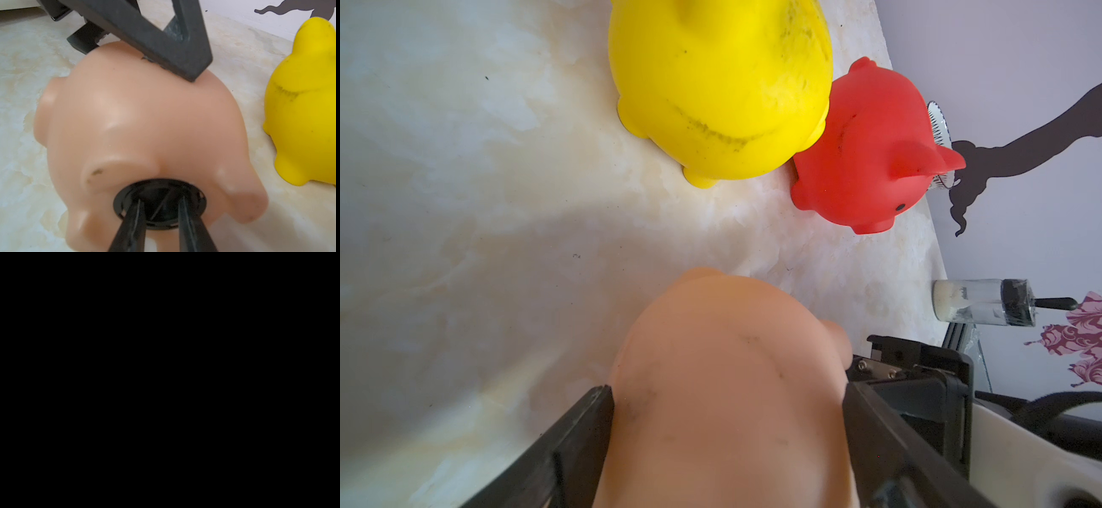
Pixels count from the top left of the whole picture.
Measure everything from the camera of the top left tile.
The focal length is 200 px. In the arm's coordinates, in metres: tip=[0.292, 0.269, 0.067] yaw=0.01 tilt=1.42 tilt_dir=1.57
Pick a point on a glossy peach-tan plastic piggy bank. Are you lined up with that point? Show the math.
Glossy peach-tan plastic piggy bank: at (140, 125)
Where the gripper would land if lowered vertically: (162, 212)
Error right in the image ~ -0.013 m
Error up in the image ~ 0.010 m
Image right, in the arm's axes = (cos(yaw), sin(yaw)) = (cos(0.01), sin(0.01)) = (1.000, 0.010)
Image up, in the arm's axes = (-sin(yaw), cos(yaw)) = (-0.010, 1.000)
Move = error right * image right + error up * image up = -0.013 * (1.000, 0.010) + 0.010 * (-0.010, 1.000) = (-0.013, 0.010) m
Goal = tip + move = (0.292, 0.269) + (-0.013, 0.010) = (0.279, 0.279) m
Distance to move = sqrt((-0.013)**2 + 0.010**2) = 0.016 m
Lined up (within 0.02 m)? 0.016 < 0.02, so yes
